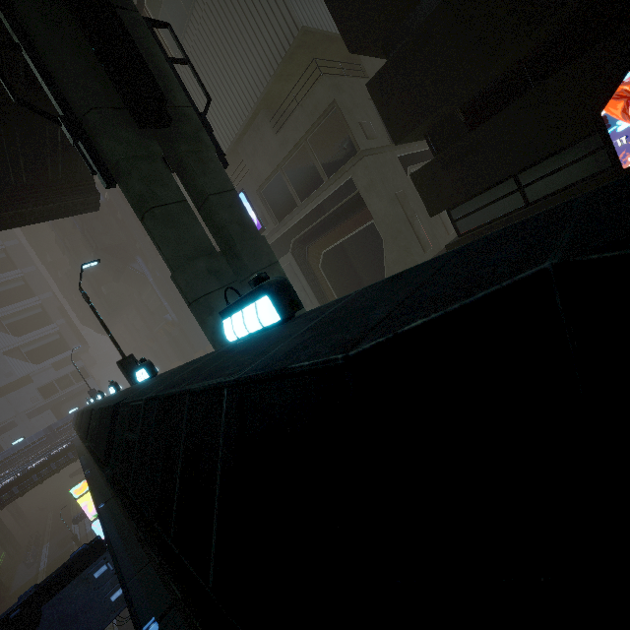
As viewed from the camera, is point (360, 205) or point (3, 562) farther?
point (3, 562)

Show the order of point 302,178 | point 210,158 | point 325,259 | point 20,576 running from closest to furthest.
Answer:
1. point 210,158
2. point 302,178
3. point 325,259
4. point 20,576

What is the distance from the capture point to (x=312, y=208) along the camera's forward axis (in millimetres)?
18625

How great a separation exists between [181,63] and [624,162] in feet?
33.0

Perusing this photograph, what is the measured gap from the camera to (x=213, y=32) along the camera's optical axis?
1780cm

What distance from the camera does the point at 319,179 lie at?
697 inches

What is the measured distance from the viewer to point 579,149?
7.52 m

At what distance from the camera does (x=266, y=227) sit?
22.0m

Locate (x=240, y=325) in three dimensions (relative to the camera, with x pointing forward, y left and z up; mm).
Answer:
(3291, 776, -108)

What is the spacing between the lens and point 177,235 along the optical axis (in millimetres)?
5703

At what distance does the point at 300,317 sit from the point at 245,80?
20491 millimetres

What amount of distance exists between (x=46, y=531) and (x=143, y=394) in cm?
6825

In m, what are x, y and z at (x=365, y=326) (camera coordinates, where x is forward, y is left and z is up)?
(1.16, -0.19, -0.04)

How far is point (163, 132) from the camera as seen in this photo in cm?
623

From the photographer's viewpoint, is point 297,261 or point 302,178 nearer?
point 302,178

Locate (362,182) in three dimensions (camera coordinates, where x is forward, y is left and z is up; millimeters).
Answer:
(15859, -2404, 6666)

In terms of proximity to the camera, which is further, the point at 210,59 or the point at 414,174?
the point at 210,59

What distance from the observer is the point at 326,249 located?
19.3m

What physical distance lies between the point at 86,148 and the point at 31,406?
72.8m

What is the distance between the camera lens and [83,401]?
61688mm

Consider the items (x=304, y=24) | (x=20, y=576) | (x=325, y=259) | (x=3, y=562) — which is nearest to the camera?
(x=304, y=24)

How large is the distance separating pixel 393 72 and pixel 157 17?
70.7ft

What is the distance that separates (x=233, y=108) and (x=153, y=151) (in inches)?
659
